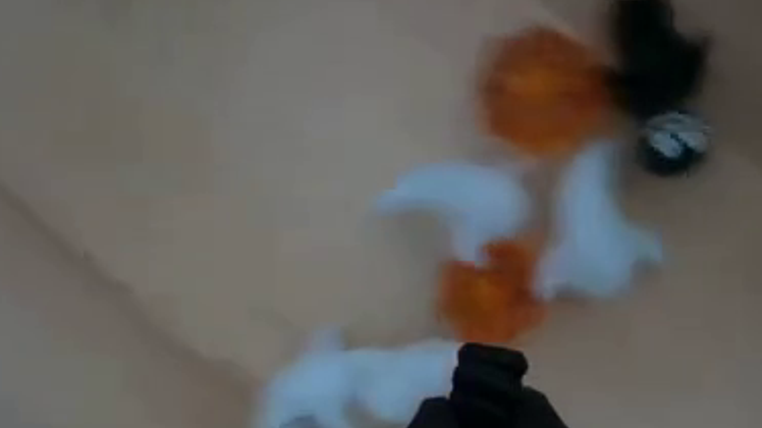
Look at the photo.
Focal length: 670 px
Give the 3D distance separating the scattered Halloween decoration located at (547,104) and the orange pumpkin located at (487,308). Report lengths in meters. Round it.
0.04 m
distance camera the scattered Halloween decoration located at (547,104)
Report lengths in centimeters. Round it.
13 cm
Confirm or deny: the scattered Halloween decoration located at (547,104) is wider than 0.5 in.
yes
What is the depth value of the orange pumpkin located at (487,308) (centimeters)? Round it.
14 cm
